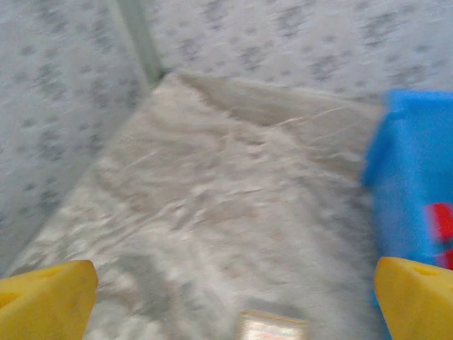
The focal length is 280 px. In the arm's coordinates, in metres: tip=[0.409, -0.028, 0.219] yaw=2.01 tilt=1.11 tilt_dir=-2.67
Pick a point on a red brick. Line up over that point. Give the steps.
Red brick: at (442, 219)
Spot straight below the gripper: below the picture
Error right in the picture: about 0.206 m
Error up in the picture: about 0.107 m
Picture right, in the arm's axes = (cos(yaw), sin(yaw)) = (cos(2.01), sin(2.01)) = (-0.425, 0.905)
Picture up, in the arm's axes = (-sin(yaw), cos(yaw)) = (-0.905, -0.425)
Move = error right * picture right + error up * picture up = 0.206 * (-0.425, 0.905) + 0.107 * (-0.905, -0.425) = (-0.184, 0.141) m
Target = tip + move = (0.409, -0.028) + (-0.184, 0.141) = (0.225, 0.113) m
Distance to move = sqrt((-0.184)^2 + 0.141^2) = 0.232 m
Lined up to begin with (within 0.02 m)? 0.232 >= 0.02, so no
